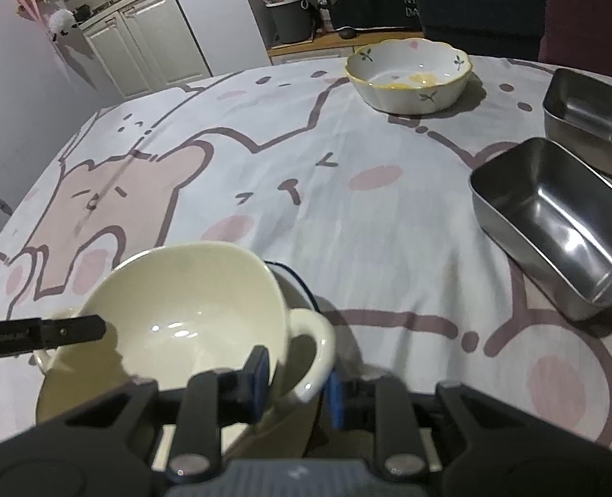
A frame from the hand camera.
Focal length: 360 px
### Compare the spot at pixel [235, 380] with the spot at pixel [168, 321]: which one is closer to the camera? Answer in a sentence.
Of the two, the spot at pixel [235, 380] and the spot at pixel [168, 321], the one nearest the camera is the spot at pixel [235, 380].

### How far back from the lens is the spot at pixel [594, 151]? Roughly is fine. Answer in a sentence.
The spot at pixel [594, 151] is at a depth of 249 mm.

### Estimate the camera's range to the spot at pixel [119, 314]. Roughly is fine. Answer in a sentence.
Measured from the camera, the spot at pixel [119, 314] is 220 mm away.

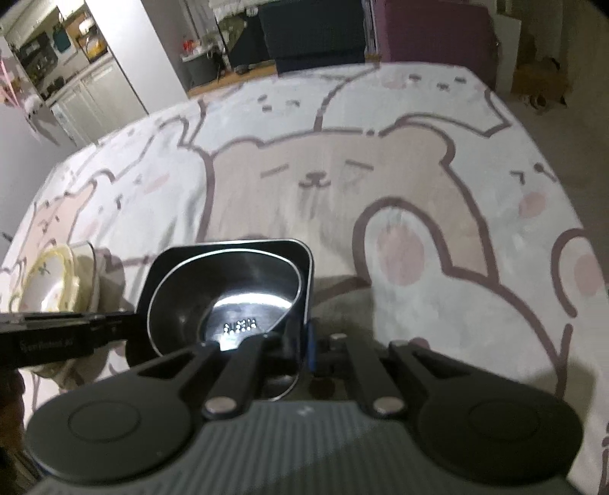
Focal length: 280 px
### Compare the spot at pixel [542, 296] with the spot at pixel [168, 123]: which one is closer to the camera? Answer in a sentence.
Of the two, the spot at pixel [542, 296] and the spot at pixel [168, 123], the one nearest the camera is the spot at pixel [542, 296].

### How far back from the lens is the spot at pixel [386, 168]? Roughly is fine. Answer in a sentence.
The spot at pixel [386, 168] is at a depth of 297 mm.

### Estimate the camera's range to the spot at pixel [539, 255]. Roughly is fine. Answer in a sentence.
Measured from the camera, the spot at pixel [539, 255] is 206 mm away.

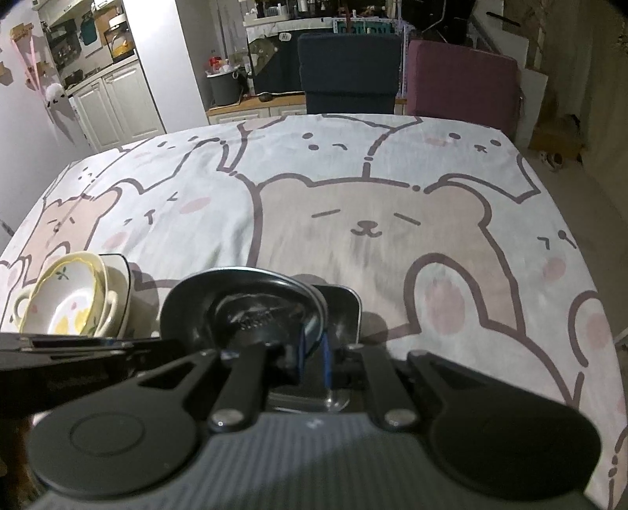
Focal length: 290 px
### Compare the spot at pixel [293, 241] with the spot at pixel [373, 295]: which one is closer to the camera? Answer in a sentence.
Of the two, the spot at pixel [293, 241] and the spot at pixel [373, 295], the one nearest the camera is the spot at pixel [373, 295].

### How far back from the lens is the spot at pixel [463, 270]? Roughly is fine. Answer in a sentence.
The spot at pixel [463, 270] is at a depth of 290 mm.

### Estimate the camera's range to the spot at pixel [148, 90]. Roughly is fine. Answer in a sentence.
Measured from the camera, the spot at pixel [148, 90] is 1761 mm away.

